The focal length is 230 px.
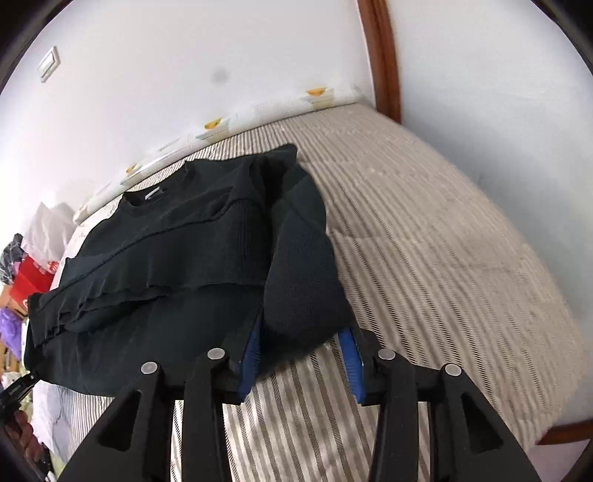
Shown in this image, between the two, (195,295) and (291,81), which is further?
(291,81)

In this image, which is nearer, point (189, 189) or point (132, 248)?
point (132, 248)

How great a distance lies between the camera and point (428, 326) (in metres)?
0.14

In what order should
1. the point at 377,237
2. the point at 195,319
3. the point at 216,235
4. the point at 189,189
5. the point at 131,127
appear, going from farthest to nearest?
1. the point at 131,127
2. the point at 189,189
3. the point at 377,237
4. the point at 216,235
5. the point at 195,319

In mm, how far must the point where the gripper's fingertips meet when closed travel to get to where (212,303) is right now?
69

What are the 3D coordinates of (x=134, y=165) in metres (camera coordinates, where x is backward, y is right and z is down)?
(-0.451, -0.425, -0.217)

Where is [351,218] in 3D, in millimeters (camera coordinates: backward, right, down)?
(-225, 52, -32)

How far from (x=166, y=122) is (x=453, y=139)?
633 mm

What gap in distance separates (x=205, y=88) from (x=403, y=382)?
58.3cm

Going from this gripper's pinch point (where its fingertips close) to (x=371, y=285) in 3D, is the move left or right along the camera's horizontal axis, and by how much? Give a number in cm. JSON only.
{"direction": "right", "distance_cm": 5.5}

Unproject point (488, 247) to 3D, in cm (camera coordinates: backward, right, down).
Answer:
(-16.5, 17.8, -0.3)

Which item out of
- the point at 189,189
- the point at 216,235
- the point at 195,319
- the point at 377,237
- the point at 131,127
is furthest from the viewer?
the point at 131,127

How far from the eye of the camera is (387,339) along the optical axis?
5.67 inches

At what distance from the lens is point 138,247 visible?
179 millimetres

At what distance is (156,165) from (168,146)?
54mm

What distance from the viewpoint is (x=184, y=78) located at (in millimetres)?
363

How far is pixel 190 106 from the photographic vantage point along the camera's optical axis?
414 mm

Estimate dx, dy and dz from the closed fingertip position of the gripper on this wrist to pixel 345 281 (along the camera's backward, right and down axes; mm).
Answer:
(-53, 35, -12)

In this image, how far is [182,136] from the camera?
449 millimetres

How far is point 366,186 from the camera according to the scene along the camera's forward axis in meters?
0.25

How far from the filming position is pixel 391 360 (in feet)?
0.24

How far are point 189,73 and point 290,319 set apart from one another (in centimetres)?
55.1

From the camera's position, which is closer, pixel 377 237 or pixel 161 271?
pixel 161 271

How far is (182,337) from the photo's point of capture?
0.14m

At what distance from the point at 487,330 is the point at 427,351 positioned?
0.180ft

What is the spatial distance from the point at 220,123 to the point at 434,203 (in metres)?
0.46

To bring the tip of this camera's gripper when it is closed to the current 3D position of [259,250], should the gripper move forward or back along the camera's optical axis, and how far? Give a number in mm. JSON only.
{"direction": "forward", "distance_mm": 41}
